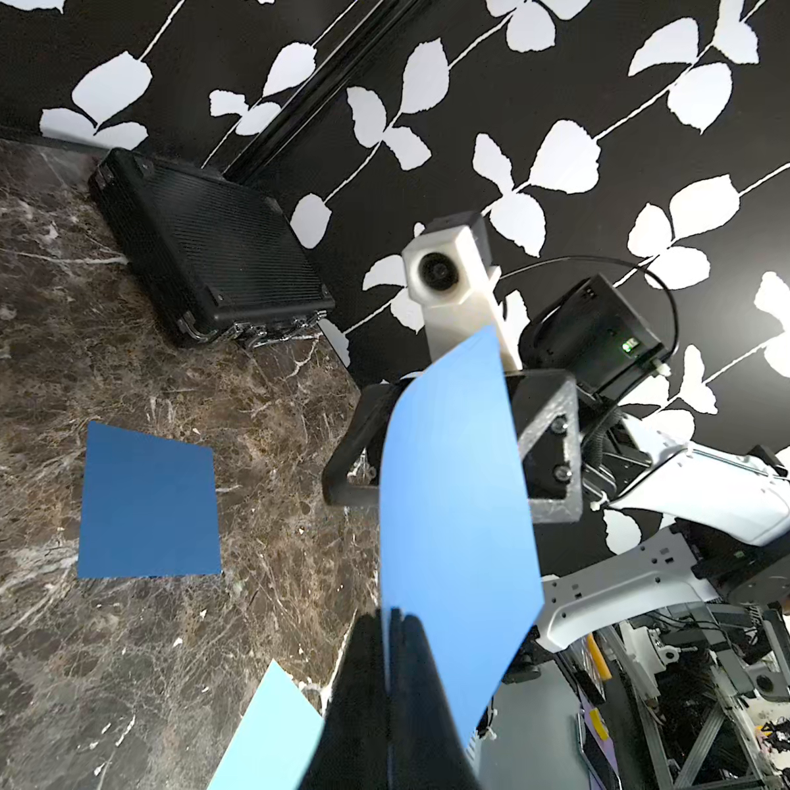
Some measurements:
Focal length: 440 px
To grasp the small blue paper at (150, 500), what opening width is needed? 11.1 cm
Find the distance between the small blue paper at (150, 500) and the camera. 37.8 cm
